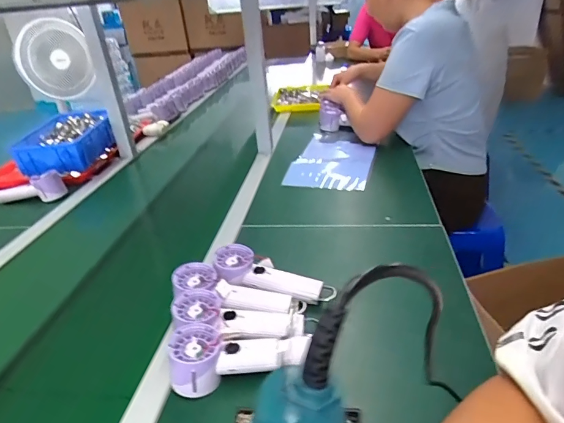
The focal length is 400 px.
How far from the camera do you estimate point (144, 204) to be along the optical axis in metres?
1.371

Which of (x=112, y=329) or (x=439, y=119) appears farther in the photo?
(x=112, y=329)

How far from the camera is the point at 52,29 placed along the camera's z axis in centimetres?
164.1

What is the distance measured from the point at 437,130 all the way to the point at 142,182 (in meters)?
0.930

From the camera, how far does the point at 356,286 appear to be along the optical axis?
0.148 m

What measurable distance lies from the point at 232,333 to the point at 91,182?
792 mm

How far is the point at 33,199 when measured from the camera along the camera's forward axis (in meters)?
1.012

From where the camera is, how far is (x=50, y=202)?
1010mm

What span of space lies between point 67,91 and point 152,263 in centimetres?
97.1

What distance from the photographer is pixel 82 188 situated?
1077mm

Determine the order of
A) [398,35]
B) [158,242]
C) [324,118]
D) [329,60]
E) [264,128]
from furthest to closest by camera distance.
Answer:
[329,60] > [158,242] > [324,118] > [264,128] > [398,35]

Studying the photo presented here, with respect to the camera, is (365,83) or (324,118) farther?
(365,83)

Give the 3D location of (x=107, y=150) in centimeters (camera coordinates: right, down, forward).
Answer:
(-52.0, -18.2, 119.3)

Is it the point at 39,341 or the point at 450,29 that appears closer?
the point at 450,29

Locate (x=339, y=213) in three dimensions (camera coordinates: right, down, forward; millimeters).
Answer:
(134, 4, 923)

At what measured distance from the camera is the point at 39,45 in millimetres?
1652

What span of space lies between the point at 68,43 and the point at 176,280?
1591 millimetres

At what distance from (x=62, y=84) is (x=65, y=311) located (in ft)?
3.363

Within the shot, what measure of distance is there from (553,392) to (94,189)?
110.0 centimetres

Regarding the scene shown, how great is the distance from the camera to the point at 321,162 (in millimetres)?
1042

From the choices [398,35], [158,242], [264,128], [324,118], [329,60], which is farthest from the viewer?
[329,60]

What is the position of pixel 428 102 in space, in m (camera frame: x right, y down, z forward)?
(0.368, -0.273, 0.993)

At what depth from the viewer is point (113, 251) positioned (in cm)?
138.5
